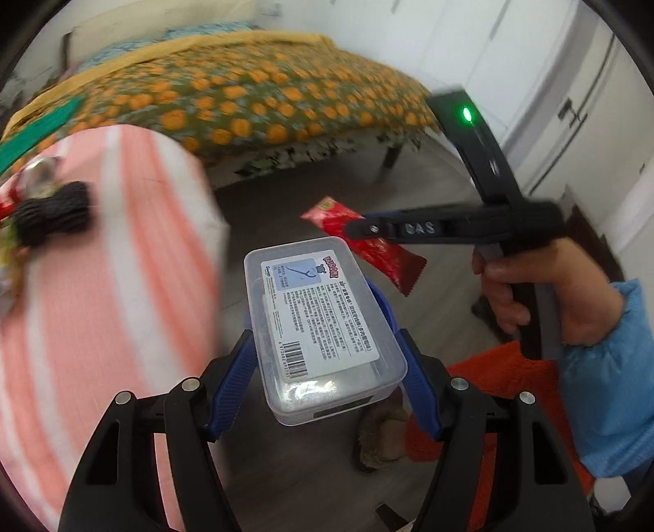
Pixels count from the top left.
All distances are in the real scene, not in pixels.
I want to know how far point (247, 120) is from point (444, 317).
About 32.2 inches, straight-line.

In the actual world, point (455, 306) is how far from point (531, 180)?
52.3 inches

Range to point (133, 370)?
Looks like 4.4 inches.

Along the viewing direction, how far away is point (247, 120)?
Roughly 17.8 inches.

